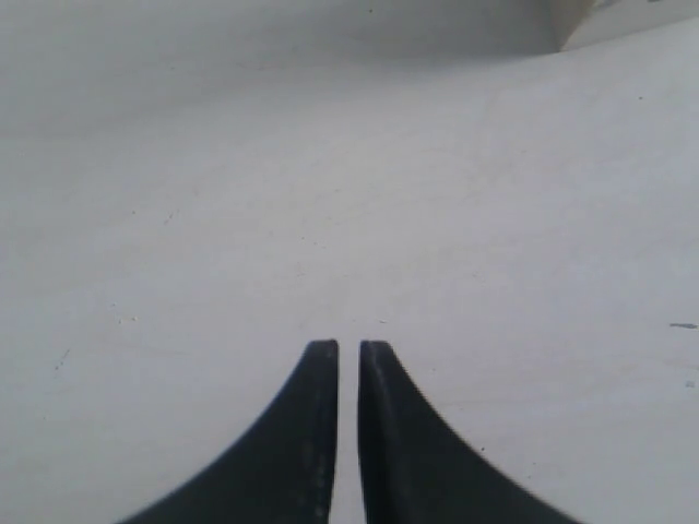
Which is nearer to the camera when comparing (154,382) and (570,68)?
(570,68)

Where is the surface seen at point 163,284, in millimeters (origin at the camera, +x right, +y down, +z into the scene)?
(-117, 30, 344)

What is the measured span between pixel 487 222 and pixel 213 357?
7.40 inches

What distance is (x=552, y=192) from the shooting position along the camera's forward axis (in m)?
0.307

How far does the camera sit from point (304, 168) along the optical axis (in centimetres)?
32.9

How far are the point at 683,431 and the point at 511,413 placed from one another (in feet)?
0.297

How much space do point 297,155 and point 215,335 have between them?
0.124 m

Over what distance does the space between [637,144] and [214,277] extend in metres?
0.258

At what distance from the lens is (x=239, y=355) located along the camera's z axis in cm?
33.7

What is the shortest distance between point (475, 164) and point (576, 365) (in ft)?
0.417

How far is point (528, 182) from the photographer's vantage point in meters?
0.309

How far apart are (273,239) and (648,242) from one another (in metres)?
0.214

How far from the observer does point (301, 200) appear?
329 mm

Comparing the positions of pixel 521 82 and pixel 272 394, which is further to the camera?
pixel 272 394

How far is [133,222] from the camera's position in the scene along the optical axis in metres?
0.347

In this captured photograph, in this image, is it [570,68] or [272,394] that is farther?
[272,394]

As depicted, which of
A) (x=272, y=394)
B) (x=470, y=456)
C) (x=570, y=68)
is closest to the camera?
(x=470, y=456)

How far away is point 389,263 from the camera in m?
0.322

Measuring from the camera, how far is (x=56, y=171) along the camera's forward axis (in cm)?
35.5

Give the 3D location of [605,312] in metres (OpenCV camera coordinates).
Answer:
(0.144, 0.042, 0.303)

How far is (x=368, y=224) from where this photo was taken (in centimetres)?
32.3

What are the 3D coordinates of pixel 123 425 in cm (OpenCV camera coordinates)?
(-14.4, 12.1, 35.0)

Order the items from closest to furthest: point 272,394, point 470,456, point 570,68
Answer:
point 470,456, point 570,68, point 272,394
